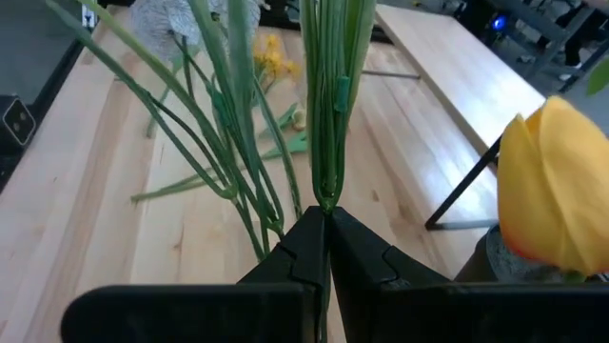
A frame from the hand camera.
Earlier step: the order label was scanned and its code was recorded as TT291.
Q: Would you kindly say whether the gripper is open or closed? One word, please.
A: Closed
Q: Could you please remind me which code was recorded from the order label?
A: TT291
Q: Please give distance of the surface at (105,118) from the surface at (112,100). A rough figure will do. Spell it out.
A: four centimetres
Q: From the camera, how far is the green stem at (327,105)? A rough figure will do. Spell it out.
A: ten centimetres
Q: How far off is the green stem at (327,105) from the surface at (262,153)? A rough figure will do. Spell it out.
A: thirty-seven centimetres
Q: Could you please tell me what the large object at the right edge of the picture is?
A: It is a yellow flower with some orange-red at its base.
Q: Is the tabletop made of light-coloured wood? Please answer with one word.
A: Yes
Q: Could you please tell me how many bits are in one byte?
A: Eight bits
Q: Distance of the surface at (112,100) from the lens? A rough figure will do. Spell it out.
A: forty-six centimetres
